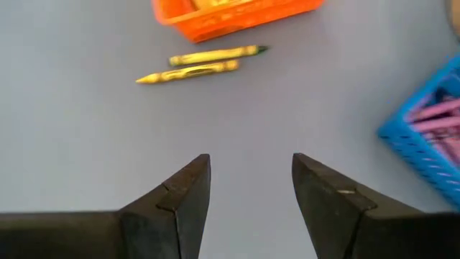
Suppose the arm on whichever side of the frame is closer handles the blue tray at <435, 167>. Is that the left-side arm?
no
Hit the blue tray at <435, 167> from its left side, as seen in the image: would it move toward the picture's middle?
no
